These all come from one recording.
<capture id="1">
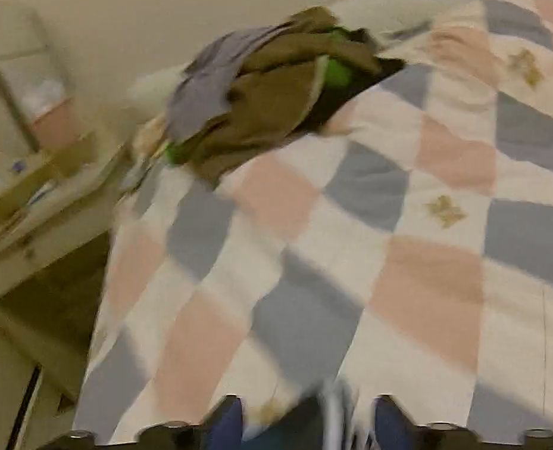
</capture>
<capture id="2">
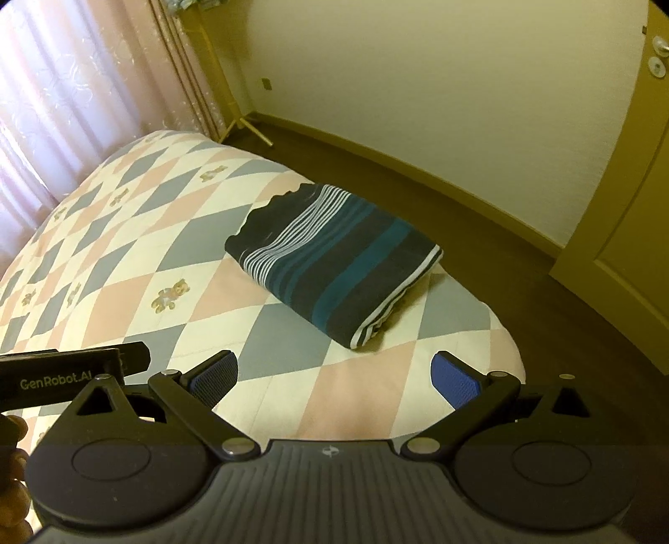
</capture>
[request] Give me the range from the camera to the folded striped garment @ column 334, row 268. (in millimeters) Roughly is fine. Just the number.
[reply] 437
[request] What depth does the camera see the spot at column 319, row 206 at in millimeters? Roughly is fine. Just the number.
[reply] 537
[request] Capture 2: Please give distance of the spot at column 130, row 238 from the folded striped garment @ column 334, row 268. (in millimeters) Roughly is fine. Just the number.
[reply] 513
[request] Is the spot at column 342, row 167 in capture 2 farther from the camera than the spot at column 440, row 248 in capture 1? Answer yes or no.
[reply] yes
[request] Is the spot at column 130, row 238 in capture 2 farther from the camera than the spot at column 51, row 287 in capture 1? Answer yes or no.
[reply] no
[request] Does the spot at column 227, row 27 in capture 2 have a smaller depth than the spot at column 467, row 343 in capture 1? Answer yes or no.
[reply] no
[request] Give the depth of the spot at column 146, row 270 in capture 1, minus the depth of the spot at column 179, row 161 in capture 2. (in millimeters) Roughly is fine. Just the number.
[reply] -122
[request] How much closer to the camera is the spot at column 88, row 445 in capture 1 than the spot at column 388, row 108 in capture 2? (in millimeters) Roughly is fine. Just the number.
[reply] 1159
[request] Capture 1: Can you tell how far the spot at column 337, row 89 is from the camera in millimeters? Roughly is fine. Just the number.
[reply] 760
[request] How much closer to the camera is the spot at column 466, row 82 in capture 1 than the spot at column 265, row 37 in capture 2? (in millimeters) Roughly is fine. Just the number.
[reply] 625
